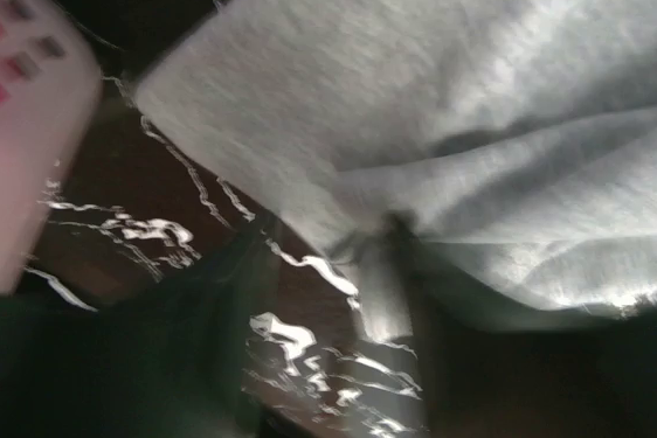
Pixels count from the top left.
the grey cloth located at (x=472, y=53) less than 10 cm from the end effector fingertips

Yes.

